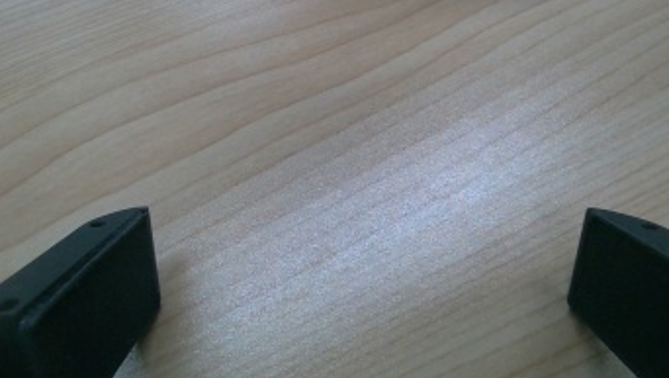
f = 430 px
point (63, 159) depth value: 11.8 cm.
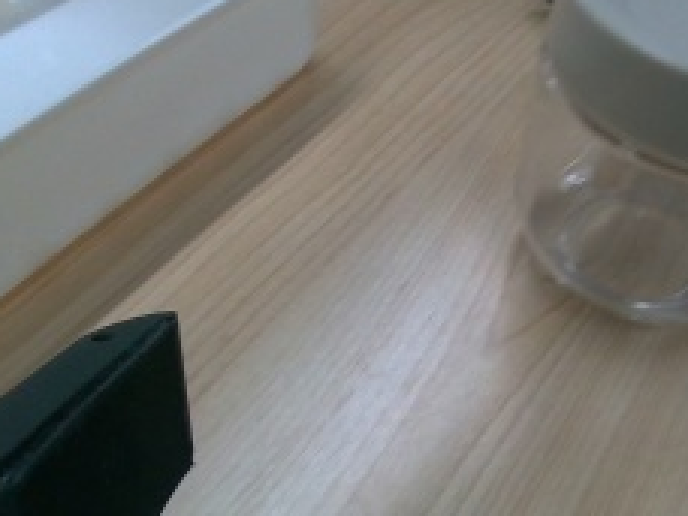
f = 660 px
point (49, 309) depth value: 20.0 cm.
